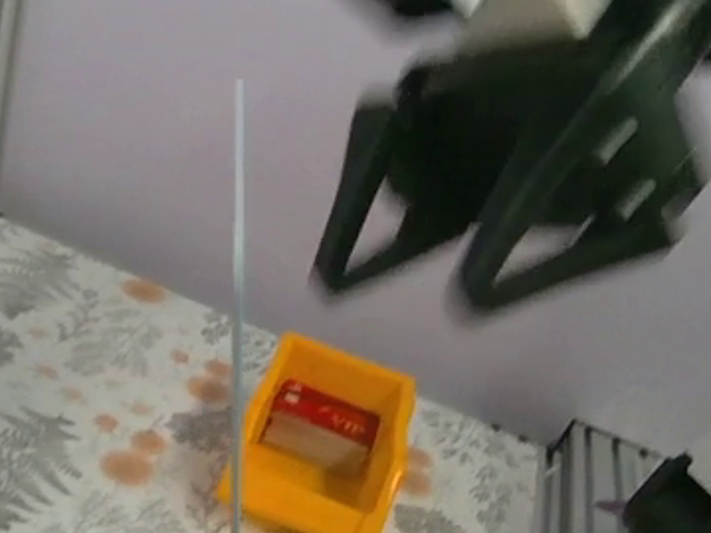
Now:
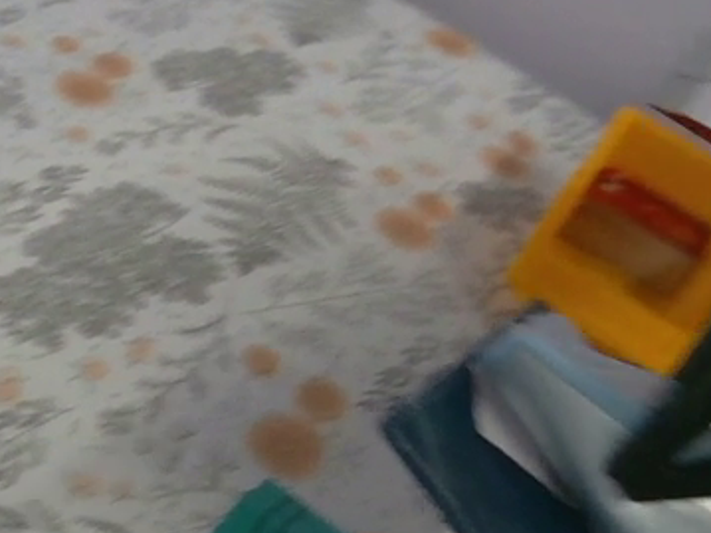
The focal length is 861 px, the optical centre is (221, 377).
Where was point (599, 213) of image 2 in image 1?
[286, 420]
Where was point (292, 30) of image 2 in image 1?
[4, 304]
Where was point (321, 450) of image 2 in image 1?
out of view
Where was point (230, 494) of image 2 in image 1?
out of view
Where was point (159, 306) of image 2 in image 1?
out of view
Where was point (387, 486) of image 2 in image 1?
out of view
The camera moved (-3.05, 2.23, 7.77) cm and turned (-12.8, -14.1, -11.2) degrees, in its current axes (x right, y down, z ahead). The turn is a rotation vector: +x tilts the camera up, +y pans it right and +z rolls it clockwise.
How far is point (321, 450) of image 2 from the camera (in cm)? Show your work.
Same point in image 1: out of view, so can't triangulate
Depth by eye ≈ 44.2 cm
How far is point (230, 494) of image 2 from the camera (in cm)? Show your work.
Same point in image 1: out of view, so can't triangulate
Depth by eye ≈ 41.1 cm
